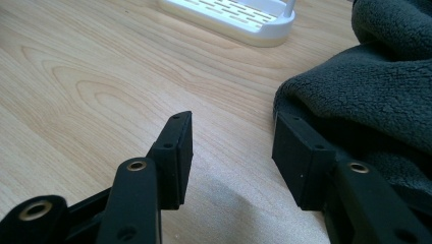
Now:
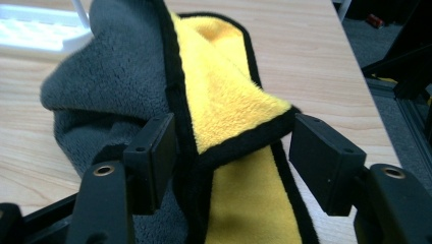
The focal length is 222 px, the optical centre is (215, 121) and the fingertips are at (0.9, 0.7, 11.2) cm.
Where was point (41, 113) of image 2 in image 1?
[242, 98]
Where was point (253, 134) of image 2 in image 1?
out of view
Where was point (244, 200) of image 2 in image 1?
out of view
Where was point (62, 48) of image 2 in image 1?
[258, 31]
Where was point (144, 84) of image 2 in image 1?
out of view
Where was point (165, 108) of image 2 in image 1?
out of view
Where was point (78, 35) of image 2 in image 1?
[280, 22]
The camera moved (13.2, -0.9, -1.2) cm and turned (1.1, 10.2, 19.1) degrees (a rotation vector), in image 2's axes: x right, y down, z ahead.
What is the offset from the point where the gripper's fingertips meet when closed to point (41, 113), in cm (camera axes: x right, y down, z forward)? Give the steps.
Match in image 1: (242, 98)
Lens distortion: small
Corrected for the turn = (242, 98) rotated by (-1.1, -10.2, -19.1) degrees = (195, 101)
Parallax in x = 195 - 41 = 154 px
Pixels from centre = 195 - 215 = -20 px
Depth = (focal length × move right - pixels from centre × move ahead) / parallax = (222 × 13.2 - (-20) × (-1.2)) / 154 = (2930.4 - 24) / 154 = 2906.4 / 154 = 18.9 cm
Right of the camera ≈ -15.0 cm
Down from the camera ≈ -0.7 cm
From the fingertips = (right, down, depth) - fingertips = (-15.0, -0.7, 18.9) - (0.9, 0.7, 11.2) = (-15.9, -1.4, 7.7) cm
Between the fingers? no
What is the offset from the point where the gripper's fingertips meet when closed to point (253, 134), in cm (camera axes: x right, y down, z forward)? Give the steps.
Match in image 1: out of view, so can't triangulate
Depth ≈ 11.2 cm
Right of the camera = (x - centre x) × depth / focal length = (253 - 215) × 11.2 / 222 = 1.9 cm
Down from the camera = (y - centre y) × depth / focal length = (134 - 121) × 11.2 / 222 = 0.7 cm
From the fingertips = (right, down, depth) - fingertips = (1.9, 0.7, 11.2) - (0.9, 0.7, 11.2) = (1.0, 0.0, 0.0) cm
Between the fingers? yes
